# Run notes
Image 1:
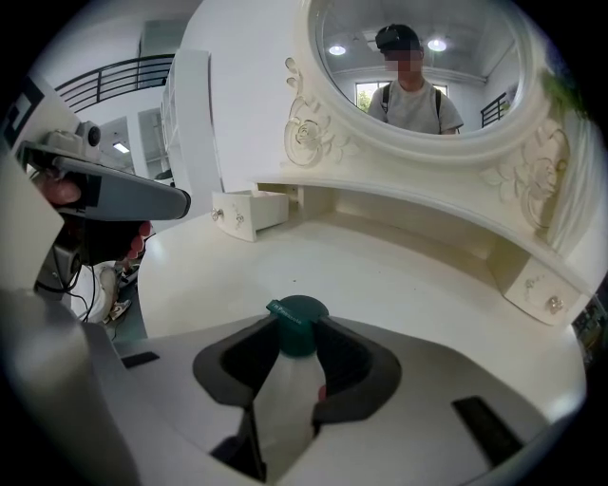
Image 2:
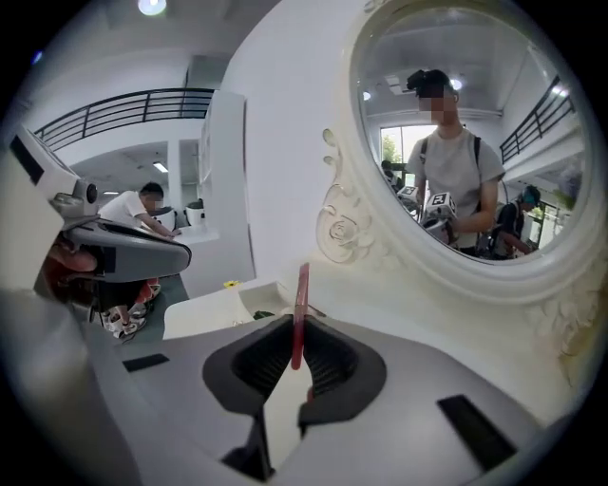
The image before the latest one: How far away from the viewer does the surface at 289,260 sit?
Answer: 19.2 centimetres
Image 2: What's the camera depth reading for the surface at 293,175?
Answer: 52.7 centimetres
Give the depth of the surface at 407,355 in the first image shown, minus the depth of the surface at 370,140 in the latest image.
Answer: -13.4 centimetres
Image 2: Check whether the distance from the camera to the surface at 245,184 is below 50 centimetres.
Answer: No
